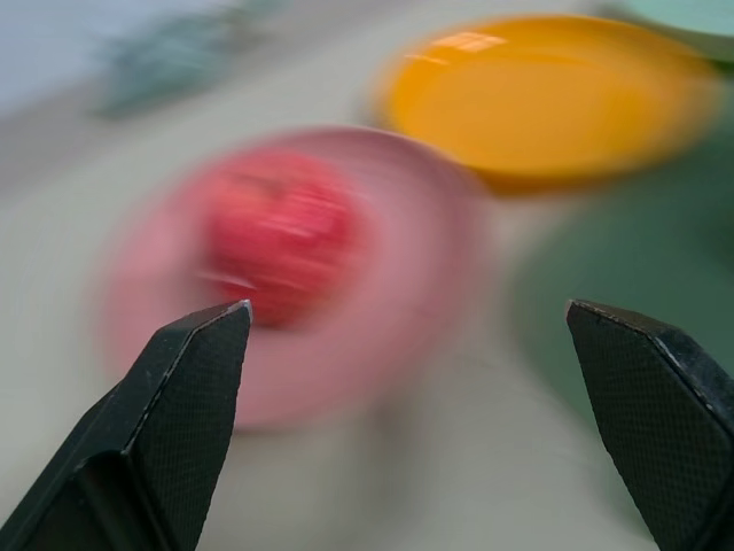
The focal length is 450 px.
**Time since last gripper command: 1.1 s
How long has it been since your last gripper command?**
It has been 1.1 s since my last gripper command.

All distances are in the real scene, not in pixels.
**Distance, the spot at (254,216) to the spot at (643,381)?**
152 mm.

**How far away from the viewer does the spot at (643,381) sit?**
74 mm.

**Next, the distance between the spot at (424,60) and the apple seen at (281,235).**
232 mm.

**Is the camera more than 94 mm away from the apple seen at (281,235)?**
Yes.

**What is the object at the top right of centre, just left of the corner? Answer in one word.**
Plate

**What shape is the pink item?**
Round

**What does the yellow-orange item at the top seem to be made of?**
Shiny plastic or ceramic

